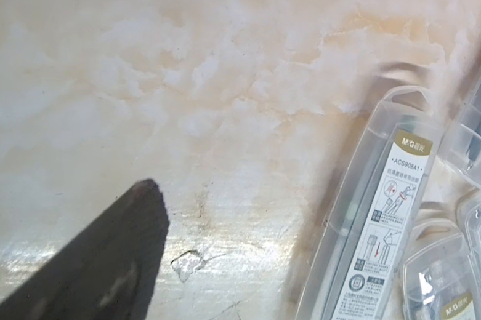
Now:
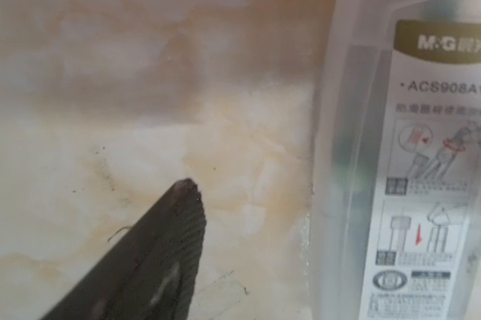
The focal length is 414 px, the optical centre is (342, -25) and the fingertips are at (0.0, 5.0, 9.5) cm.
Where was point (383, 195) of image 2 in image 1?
[369, 220]
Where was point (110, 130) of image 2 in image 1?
[222, 171]
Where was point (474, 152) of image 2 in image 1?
[409, 201]
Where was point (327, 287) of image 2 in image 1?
[324, 286]
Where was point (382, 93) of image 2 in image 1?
[384, 162]
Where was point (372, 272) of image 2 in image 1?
[351, 274]
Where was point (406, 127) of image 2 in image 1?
[388, 182]
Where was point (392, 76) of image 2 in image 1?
[390, 154]
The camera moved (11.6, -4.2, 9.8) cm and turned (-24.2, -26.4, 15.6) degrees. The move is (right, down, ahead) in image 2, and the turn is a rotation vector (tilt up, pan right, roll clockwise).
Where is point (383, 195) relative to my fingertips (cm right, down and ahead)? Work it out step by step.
Match in image 1: (369, 220)
Lens distortion: small
Without the rotation = (369, 220) rotated by (24.2, 26.4, -15.6) degrees = (610, 0)
Parallax in x = 610 − 383 = 227 px
Pixels from centre = 610 − 342 = 268 px
Depth = (focal length × move right − pixels from centre × move ahead) / parallax = (414 × 11.6 − 268 × 9.8) / 227 = (4802.4 − 2626.4) / 227 = 2176 / 227 = 9.6 cm
Right of the camera ≈ 0.9 cm
Down from the camera ≈ 4.8 cm
From the fingertips = (right, down, depth) − fingertips = (0.9, 4.8, 9.6) − (0.0, 5.0, 9.5) = (0.9, -0.2, 0.1) cm
Between the fingers? yes
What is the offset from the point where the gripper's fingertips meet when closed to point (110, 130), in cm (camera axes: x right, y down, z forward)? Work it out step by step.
Match in image 1: (222, 171)
Lens distortion: small
Without the rotation = (222, 171) rotated by (24.2, 26.4, -15.6) degrees = (448, -21)
Parallax in x = 448 − 110 = 338 px
Pixels from centre = 448 − 342 = 106 px
Depth = (focal length × move right − pixels from centre × move ahead) / parallax = (414 × 11.6 − 106 × 9.8) / 338 = (4802.4 − 1038.8) / 338 = 3763.6 / 338 = 11.1 cm
Right of the camera ≈ -6.2 cm
Down from the camera ≈ 3.9 cm
From the fingertips = (right, down, depth) − fingertips = (-6.2, 3.9, 11.1) − (0.0, 5.0, 9.5) = (-6.2, -1.1, 1.6) cm
Between the fingers? no
